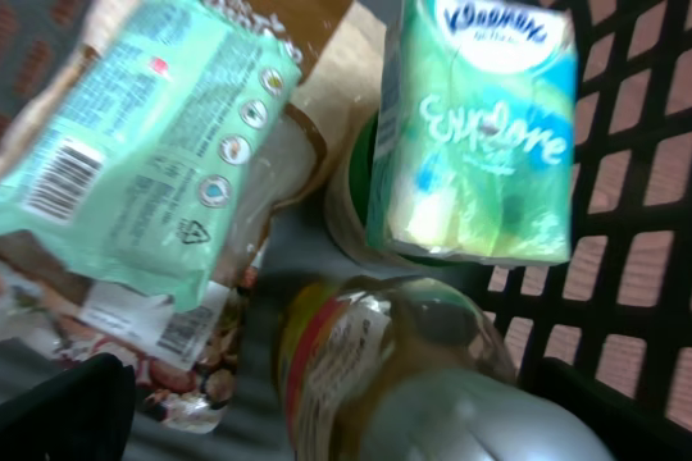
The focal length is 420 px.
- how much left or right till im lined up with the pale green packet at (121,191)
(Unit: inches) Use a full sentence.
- The lateral move that lines the hand up with the pale green packet at (121,191) is 2.8 inches left.
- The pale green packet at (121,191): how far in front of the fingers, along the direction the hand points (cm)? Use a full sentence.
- Looking down the gripper's axis, the fingertips are behind the pale green packet at (121,191) by 6.8 centimeters.
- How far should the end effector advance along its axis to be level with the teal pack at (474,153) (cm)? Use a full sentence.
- Along the tool axis, the teal pack at (474,153) sits beyond the tool tip by 3.7 centimeters.
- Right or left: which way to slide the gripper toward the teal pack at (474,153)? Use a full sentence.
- Horizontally, the teal pack at (474,153) is offset from the gripper to the right.
